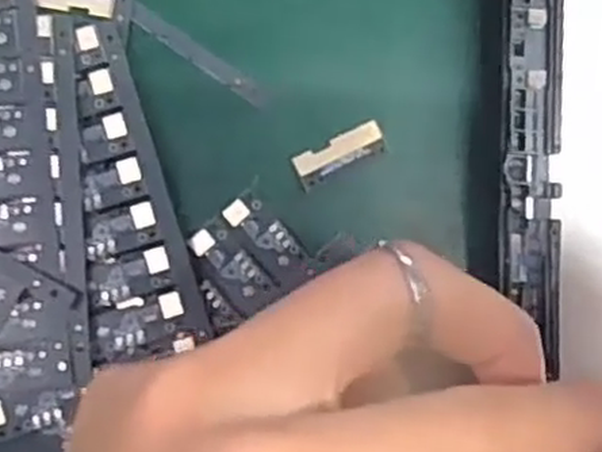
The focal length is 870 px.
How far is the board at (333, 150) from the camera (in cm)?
23.6
